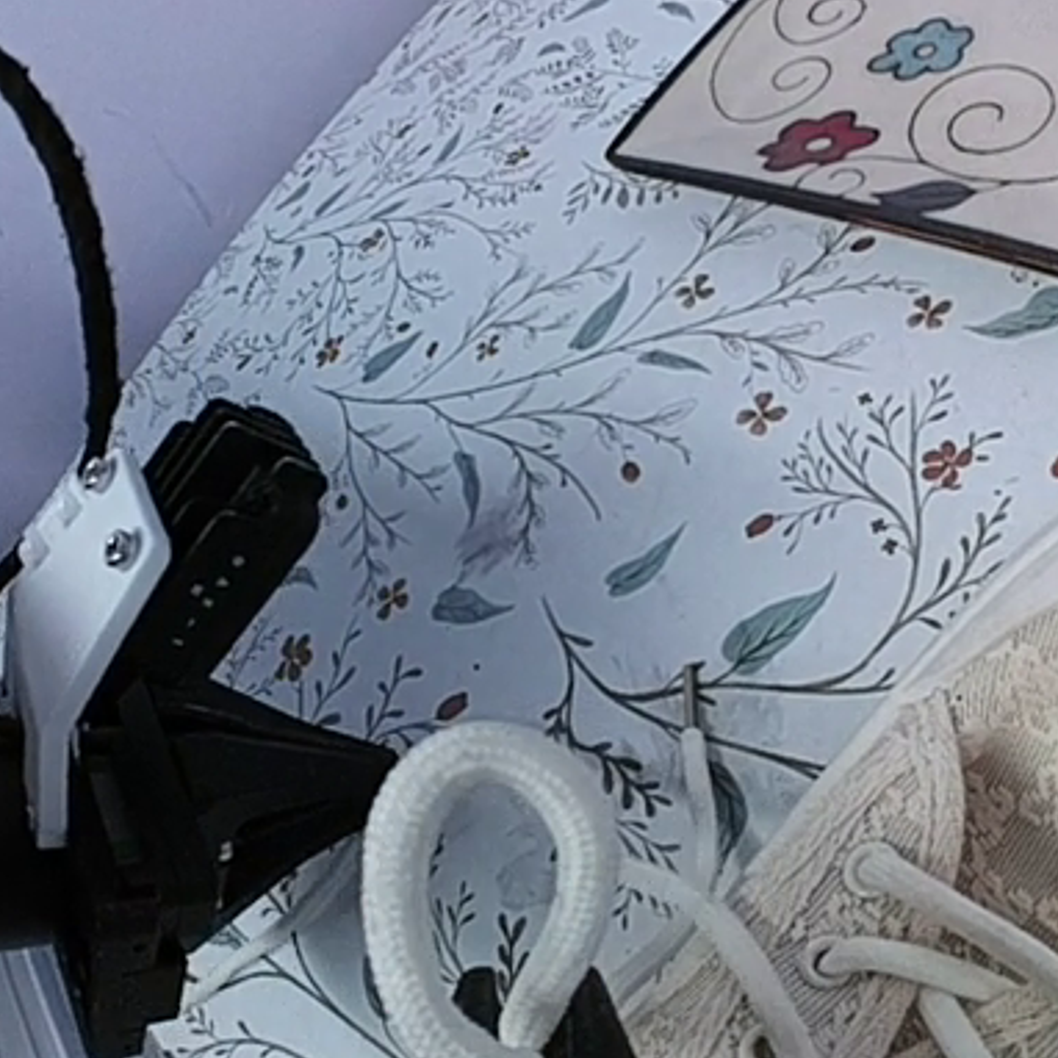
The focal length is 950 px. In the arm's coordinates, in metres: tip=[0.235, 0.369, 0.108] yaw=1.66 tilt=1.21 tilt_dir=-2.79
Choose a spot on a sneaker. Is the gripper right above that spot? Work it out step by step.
Sneaker: at (1056, 912)
Going straight down, the gripper lands at: (704, 1036)
Offset right in the image: about 0.050 m
Offset up in the image: about 0.010 m
Image right, in the arm's axes = (cos(yaw), sin(yaw)) = (cos(1.66), sin(1.66)) = (-0.089, 0.996)
Image up, in the arm's axes = (-sin(yaw), cos(yaw)) = (-0.996, -0.089)
Move = offset right * image right + offset up * image up = 0.050 * (-0.089, 0.996) + 0.010 * (-0.996, -0.089) = (-0.014, 0.049) m
Goal = tip + move = (0.235, 0.369) + (-0.014, 0.049) = (0.221, 0.418) m
Length of the move = sqrt((-0.014)^2 + 0.049^2) = 0.051 m
Lined up (within 0.02 m)? 0.051 >= 0.02, so no
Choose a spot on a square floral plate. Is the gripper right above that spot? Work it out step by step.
Square floral plate: at (995, 62)
Going straight down, the gripper lands at: (704, 1036)
Offset right in the image: about 0.128 m
Offset up in the image: about 0.253 m
Image right, in the arm's axes = (cos(yaw), sin(yaw)) = (cos(1.66), sin(1.66)) = (-0.089, 0.996)
Image up, in the arm's axes = (-sin(yaw), cos(yaw)) = (-0.996, -0.089)
Move = offset right * image right + offset up * image up = 0.128 * (-0.089, 0.996) + 0.253 * (-0.996, -0.089) = (-0.263, 0.105) m
Goal = tip + move = (0.235, 0.369) + (-0.263, 0.105) = (-0.028, 0.474) m
Length of the move = sqrt((-0.263)^2 + 0.105^2) = 0.283 m
Lined up (within 0.02 m)? 0.283 >= 0.02, so no
